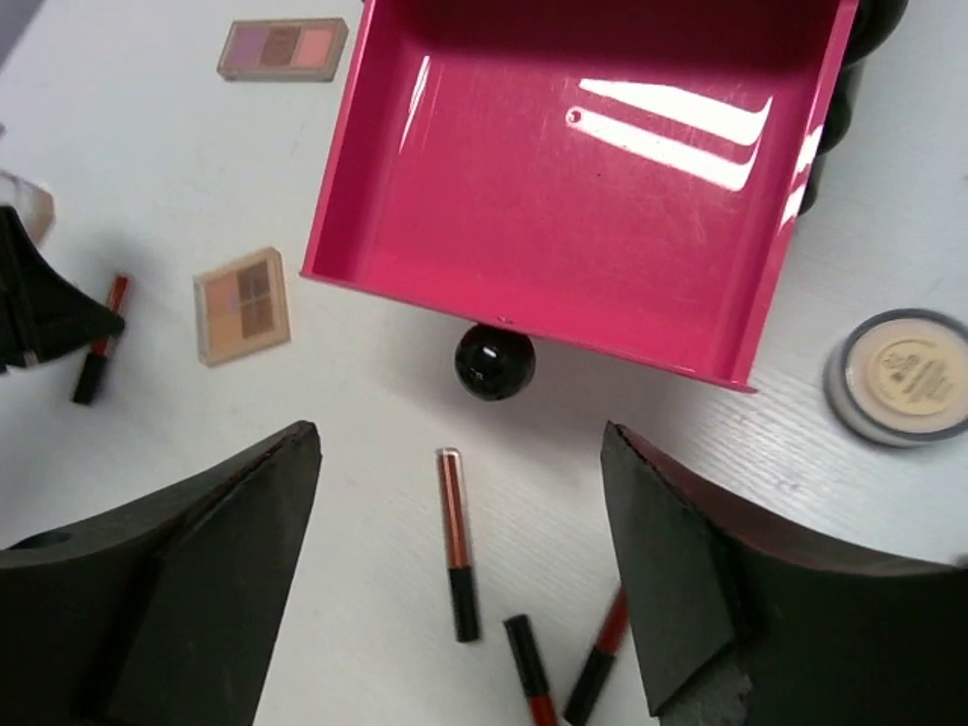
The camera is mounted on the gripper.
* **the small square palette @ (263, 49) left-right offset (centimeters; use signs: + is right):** -17
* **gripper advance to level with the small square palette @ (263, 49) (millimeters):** 404
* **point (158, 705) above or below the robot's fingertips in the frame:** below
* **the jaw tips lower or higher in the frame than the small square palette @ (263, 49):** lower
